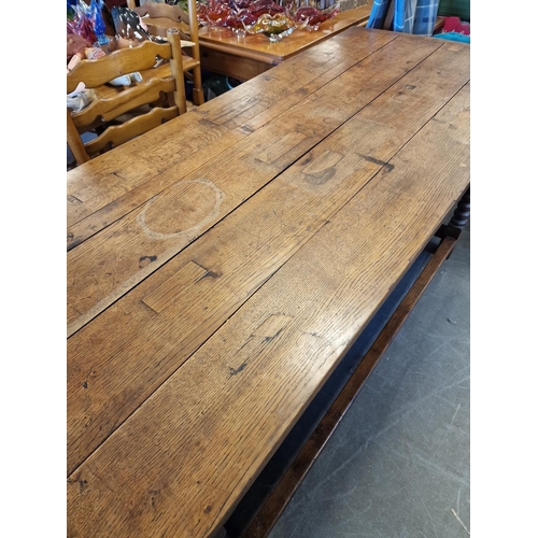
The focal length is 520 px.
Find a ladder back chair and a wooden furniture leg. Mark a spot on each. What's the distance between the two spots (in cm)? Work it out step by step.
Ladder back chair: pixel (126, 98), depth ≈ 141.5 cm
Wooden furniture leg: pixel (462, 211), depth ≈ 180.9 cm
Gap in the image plane ≈ 109.2 cm
Depth gap = 180.9 - 141.5 = 39.4 cm
Total distance = √(gap in the image plane² + depth gap²) = √(109.2² + 39.4²) = 116.1 cm
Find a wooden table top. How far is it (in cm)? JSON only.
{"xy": [284, 45], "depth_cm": 209.9}
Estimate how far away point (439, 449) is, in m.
1.430
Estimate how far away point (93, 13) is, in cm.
195.9
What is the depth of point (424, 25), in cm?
212.8
